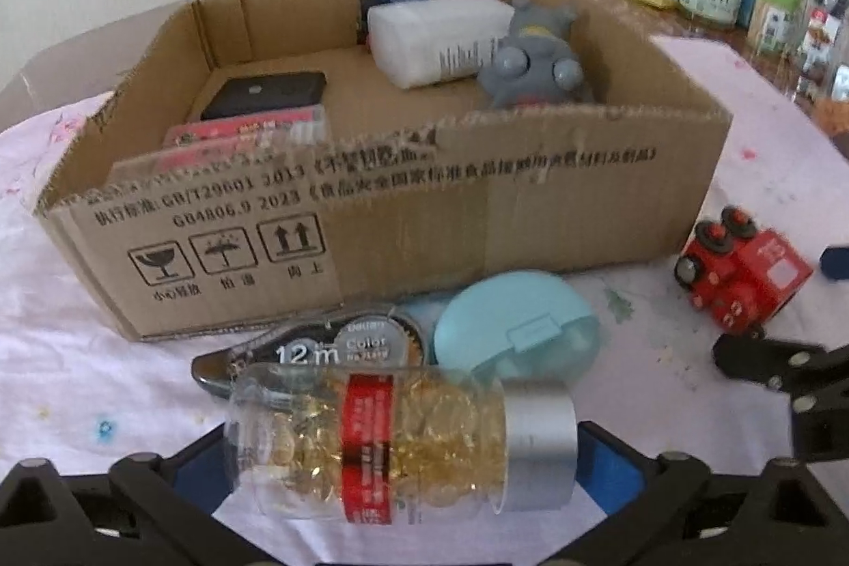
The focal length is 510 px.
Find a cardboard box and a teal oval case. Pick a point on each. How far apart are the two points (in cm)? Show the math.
Cardboard box: pixel (427, 190), depth ≈ 15.4 cm
Teal oval case: pixel (515, 325), depth ≈ 16.4 cm
Gap across the image ≈ 5.1 cm
Depth gap = 16.4 - 15.4 = 1.0 cm
Total distance = √(gap across the image² + depth gap²) = √(5.1² + 1.0²) = 5.2 cm
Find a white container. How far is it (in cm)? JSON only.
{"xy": [439, 39], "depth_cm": 25.8}
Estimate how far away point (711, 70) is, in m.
0.338
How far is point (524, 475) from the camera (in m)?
0.119
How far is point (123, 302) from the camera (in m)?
0.168
